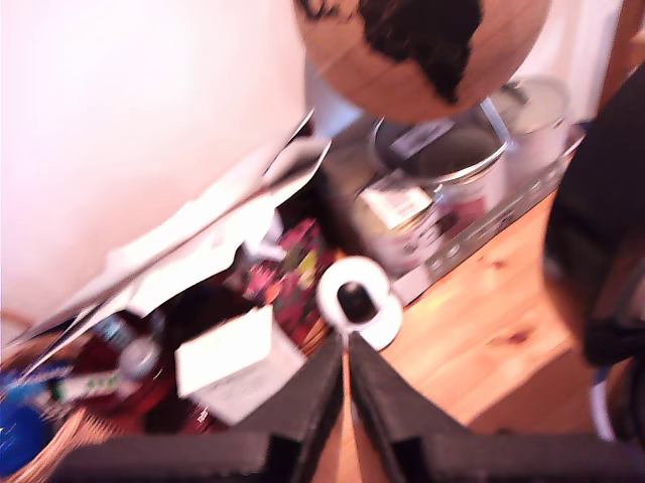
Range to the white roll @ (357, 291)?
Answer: The camera sees the white roll @ (357, 291) at a depth of 52.6 cm.
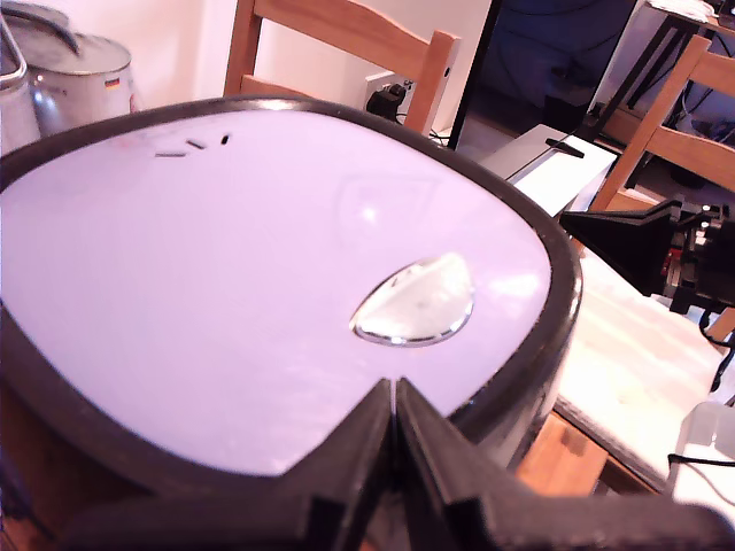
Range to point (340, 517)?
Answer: The camera sees point (340, 517) at a depth of 7.1 cm.
